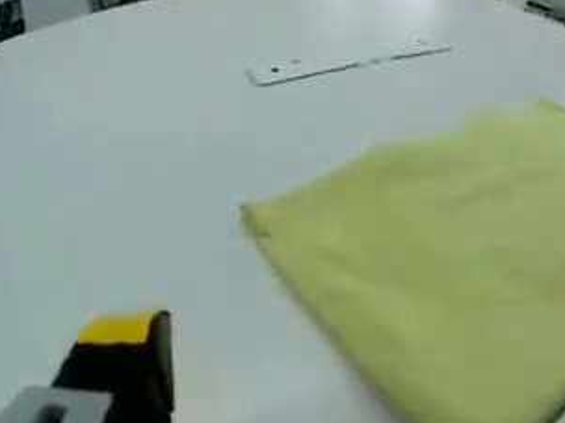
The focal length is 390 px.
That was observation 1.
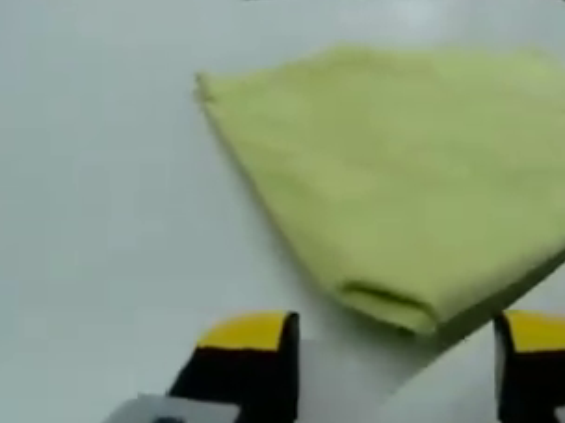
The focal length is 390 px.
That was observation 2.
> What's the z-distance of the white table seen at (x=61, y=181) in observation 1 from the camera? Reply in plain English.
The image puts the white table seen at (x=61, y=181) in observation 1 at a depth of 0.312 meters.
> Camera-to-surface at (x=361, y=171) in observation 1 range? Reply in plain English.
From the lens, the surface at (x=361, y=171) in observation 1 is about 0.291 meters away.
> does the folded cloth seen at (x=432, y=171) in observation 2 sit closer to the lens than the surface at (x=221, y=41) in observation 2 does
Yes.
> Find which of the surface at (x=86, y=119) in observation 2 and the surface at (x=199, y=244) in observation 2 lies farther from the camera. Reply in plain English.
Of the surface at (x=86, y=119) in observation 2 and the surface at (x=199, y=244) in observation 2, the one with the larger depth is the surface at (x=86, y=119) in observation 2.
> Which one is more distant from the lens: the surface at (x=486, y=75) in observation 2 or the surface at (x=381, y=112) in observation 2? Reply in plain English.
Comparing the surface at (x=486, y=75) in observation 2 with the surface at (x=381, y=112) in observation 2, the object at greater depth is the surface at (x=486, y=75) in observation 2.
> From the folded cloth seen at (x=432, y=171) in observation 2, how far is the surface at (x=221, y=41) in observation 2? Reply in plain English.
Straight-line distance, the folded cloth seen at (x=432, y=171) in observation 2 to the surface at (x=221, y=41) in observation 2: 0.215 meters.
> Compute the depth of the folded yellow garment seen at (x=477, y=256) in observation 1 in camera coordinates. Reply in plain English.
The camera is separated from the folded yellow garment seen at (x=477, y=256) in observation 1 by 0.220 meters.
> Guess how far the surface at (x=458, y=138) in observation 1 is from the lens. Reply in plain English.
The range from the camera to the surface at (x=458, y=138) in observation 1 is 0.317 meters.
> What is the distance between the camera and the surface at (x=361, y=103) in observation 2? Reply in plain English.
In camera coordinates, the surface at (x=361, y=103) in observation 2 has a depth of 0.243 meters.
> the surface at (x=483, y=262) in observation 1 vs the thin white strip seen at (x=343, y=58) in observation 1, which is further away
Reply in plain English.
Between the thin white strip seen at (x=343, y=58) in observation 1 and the surface at (x=483, y=262) in observation 1, the one that lies farther from the camera is the thin white strip seen at (x=343, y=58) in observation 1.
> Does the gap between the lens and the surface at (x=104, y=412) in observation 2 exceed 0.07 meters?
Yes.
